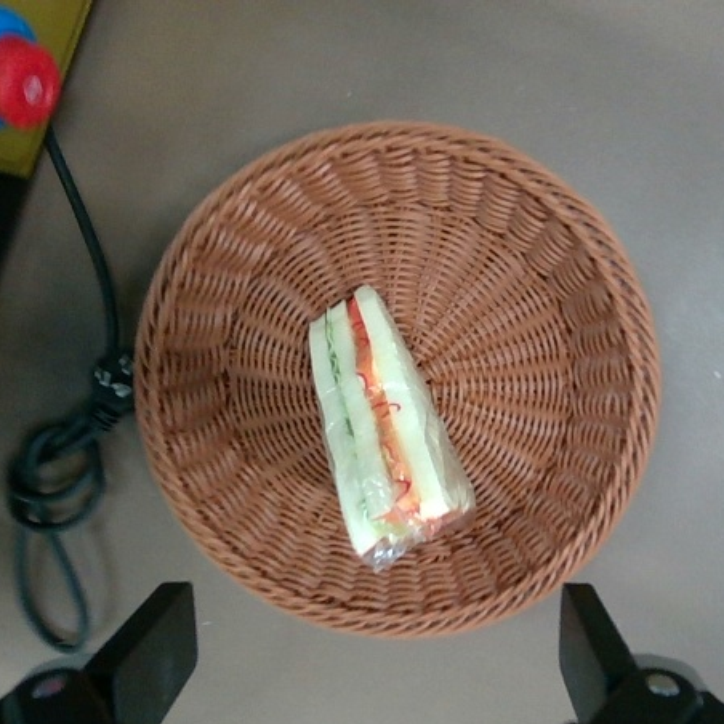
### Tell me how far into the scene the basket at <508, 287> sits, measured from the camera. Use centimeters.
37.0 centimeters.

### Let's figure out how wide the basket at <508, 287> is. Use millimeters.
287 millimeters.

